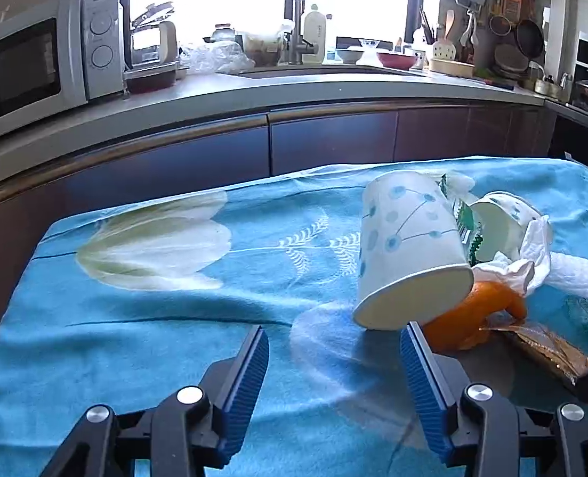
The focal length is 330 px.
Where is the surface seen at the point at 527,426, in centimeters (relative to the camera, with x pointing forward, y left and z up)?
(5.6, -5.6, -4.7)

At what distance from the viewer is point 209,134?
0.54m

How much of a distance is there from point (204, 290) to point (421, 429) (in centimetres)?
16.5

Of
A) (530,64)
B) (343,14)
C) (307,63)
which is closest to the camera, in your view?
(307,63)

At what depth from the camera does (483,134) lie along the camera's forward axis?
3.104ft

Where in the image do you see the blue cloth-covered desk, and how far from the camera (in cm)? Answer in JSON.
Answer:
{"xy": [143, 329], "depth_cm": 19.9}

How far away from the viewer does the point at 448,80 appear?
0.89 metres

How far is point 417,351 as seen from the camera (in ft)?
0.30

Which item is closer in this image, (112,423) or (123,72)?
(112,423)

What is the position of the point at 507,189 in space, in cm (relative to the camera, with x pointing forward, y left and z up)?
(36.6, -28.0, 6.8)

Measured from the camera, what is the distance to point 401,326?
0.17m

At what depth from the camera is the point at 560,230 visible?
0.959 ft

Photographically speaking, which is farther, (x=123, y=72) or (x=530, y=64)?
(x=530, y=64)

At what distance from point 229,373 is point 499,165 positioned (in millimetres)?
474

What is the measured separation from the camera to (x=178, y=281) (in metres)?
0.24

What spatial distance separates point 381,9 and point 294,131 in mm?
1189

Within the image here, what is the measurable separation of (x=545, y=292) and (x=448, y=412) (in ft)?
0.75

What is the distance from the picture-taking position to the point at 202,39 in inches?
34.95
